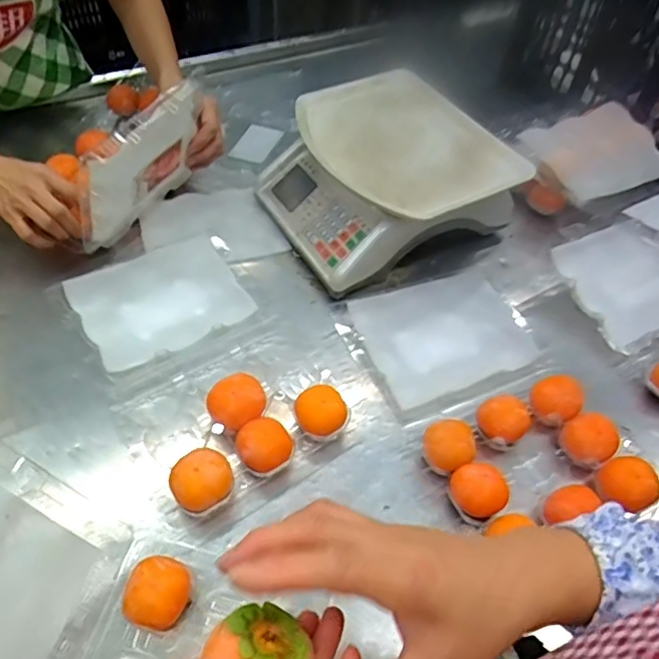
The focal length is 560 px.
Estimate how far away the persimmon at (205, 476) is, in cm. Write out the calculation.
Endpoints: (199, 448), (199, 514)
Actual size: about 6.3 cm
Size in pixels = 514 - 448 = 66 px
Depth = focal length * actual size / size in pixels = 560 * 6.3 / 66 = 53.5 cm
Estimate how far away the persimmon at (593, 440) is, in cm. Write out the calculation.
Endpoints: (566, 456), (614, 423)
Actual size: about 6.1 cm
Size in pixels = sqrt((614 - 566)^2 + (456 - 423)^2) = 58 px
Depth = focal length * actual size / size in pixels = 560 * 6.1 / 58 = 58.9 cm
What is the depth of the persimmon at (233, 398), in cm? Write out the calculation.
Endpoints: (211, 417), (261, 384)
Actual size: about 6.2 cm
Size in pixels = sqrt((261 - 211)^2 + (417 - 384)^2) = 60 px
Depth = focal length * actual size / size in pixels = 560 * 6.2 / 60 = 57.9 cm
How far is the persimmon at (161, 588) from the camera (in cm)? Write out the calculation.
Endpoints: (157, 555), (157, 631)
Actual size: about 6.3 cm
Size in pixels = 631 - 555 = 76 px
Depth = focal length * actual size / size in pixels = 560 * 6.3 / 76 = 46.4 cm
